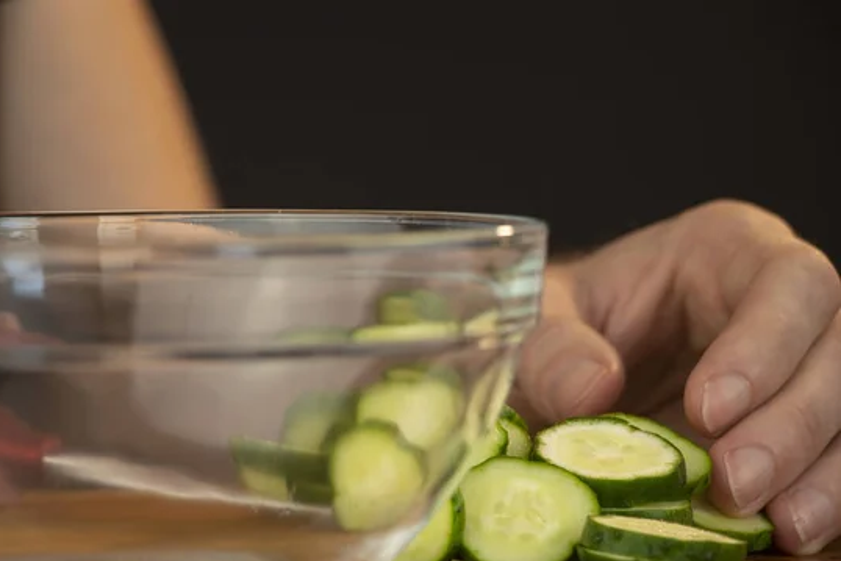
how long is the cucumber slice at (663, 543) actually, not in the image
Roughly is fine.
Maybe 0.04 m.

